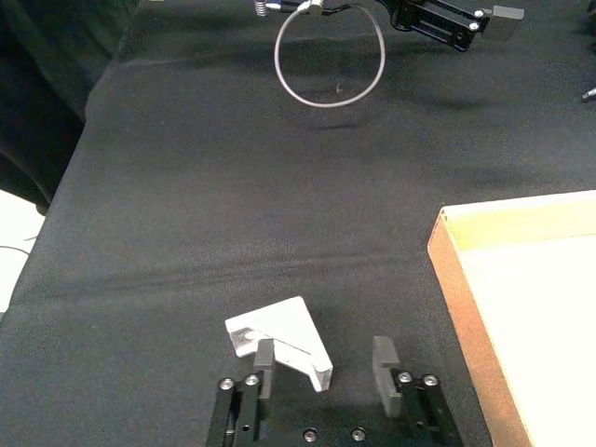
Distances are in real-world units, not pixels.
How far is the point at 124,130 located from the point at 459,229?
285 millimetres

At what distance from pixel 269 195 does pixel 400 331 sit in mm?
130

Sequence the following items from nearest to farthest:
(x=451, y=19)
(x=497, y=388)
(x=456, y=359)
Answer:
(x=497, y=388), (x=456, y=359), (x=451, y=19)

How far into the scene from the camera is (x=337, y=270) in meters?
0.230

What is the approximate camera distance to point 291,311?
0.181 metres

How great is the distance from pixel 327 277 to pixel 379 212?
0.202 feet

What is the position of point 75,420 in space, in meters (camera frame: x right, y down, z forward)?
(-0.115, 0.102, 0.188)

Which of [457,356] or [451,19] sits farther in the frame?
[451,19]

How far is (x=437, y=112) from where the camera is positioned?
0.312 metres

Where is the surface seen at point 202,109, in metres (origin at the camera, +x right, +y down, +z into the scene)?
(-0.086, -0.105, 0.333)

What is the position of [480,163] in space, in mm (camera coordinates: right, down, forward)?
(138, -46, 275)

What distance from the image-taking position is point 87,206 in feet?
0.900

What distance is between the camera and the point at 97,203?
0.904 feet

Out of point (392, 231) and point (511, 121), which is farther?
point (511, 121)

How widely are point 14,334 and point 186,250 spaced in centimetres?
11.1

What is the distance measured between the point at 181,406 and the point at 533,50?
42.8 centimetres

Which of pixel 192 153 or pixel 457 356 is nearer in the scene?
pixel 457 356

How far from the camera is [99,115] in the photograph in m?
0.339

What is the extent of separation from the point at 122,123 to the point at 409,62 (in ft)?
0.908

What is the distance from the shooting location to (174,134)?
1.035 feet

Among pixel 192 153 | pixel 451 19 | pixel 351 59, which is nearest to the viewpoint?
pixel 451 19

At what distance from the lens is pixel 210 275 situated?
0.233 meters

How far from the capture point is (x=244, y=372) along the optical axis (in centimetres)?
19.7
